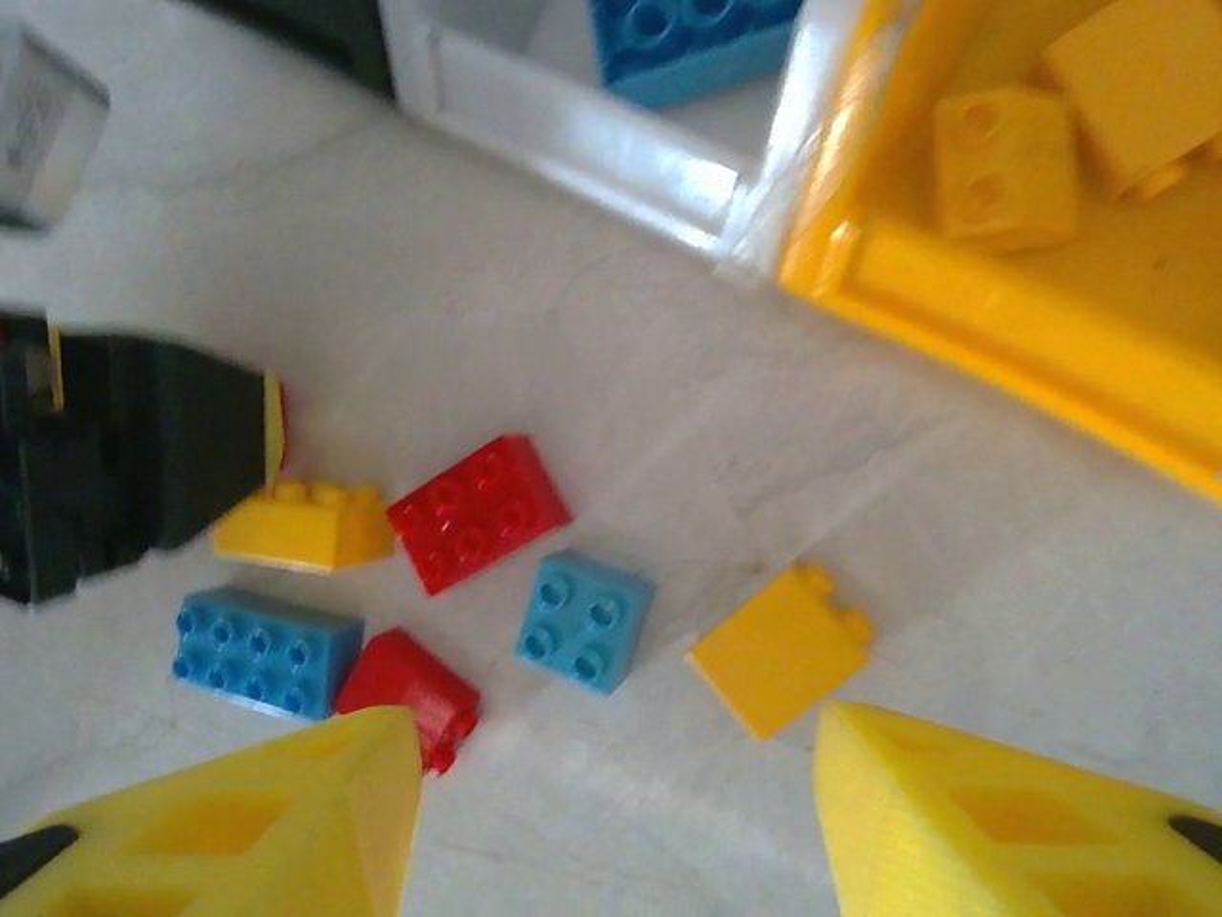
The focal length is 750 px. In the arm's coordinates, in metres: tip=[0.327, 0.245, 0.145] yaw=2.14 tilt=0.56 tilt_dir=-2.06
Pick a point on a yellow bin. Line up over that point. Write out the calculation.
Yellow bin: pixel (993, 316)
Spot straight below the gripper: (741, 594)
Offset right in the image ≈ 0.059 m
Offset up in the image ≈ 0.067 m
Image right, in the arm's axes = (cos(yaw), sin(yaw)) = (cos(2.14), sin(2.14)) = (-0.539, 0.842)
Image up, in the arm's axes = (-sin(yaw), cos(yaw)) = (-0.842, -0.539)
Move = offset right × image right + offset up × image up = 0.059 × (-0.539, 0.842) + 0.067 × (-0.842, -0.539) = (-0.088, 0.014) m
Target = tip + move = (0.327, 0.245) + (-0.088, 0.014) = (0.239, 0.259) m
Distance to move = √((-0.088)² + 0.014²) = 0.089 m
Lined up to begin with (within 0.02 m)? 0.089 ≥ 0.02, so no
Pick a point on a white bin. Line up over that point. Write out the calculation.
White bin: pixel (575, 144)
Spot straight below the gripper: (741, 594)
Offset right in the image ≈ -0.035 m
Offset up in the image ≈ 0.118 m
Image right, in the arm's axes = (cos(yaw), sin(yaw)) = (cos(2.14), sin(2.14)) = (-0.539, 0.842)
Image up, in the arm's axes = (-sin(yaw), cos(yaw)) = (-0.842, -0.539)
Move = offset right × image right + offset up × image up = -0.035 × (-0.539, 0.842) + 0.118 × (-0.842, -0.539) = (-0.080, -0.093) m
Target = tip + move = (0.327, 0.245) + (-0.080, -0.093) = (0.247, 0.152) m
Distance to move = √((-0.080)² + (-0.093)²) = 0.123 m
Lined up to begin with (within 0.02 m)? 0.123 ≥ 0.02, so no
